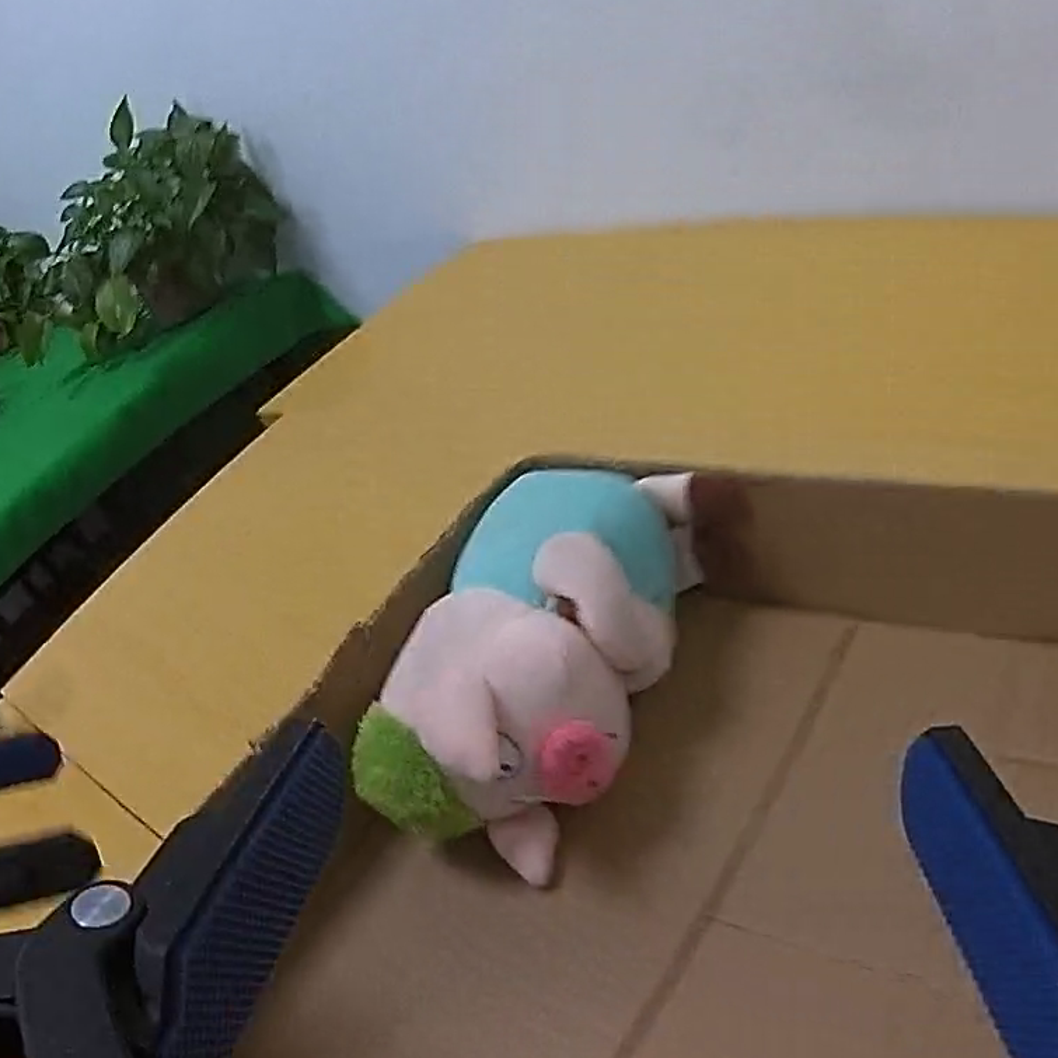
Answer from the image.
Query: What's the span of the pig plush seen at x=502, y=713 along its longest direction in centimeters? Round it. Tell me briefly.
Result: About 18 cm, I think.
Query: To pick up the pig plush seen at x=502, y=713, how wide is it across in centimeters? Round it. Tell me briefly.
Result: 9 cm, roughly.
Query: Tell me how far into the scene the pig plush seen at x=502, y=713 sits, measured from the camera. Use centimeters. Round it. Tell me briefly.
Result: 32 cm or so.
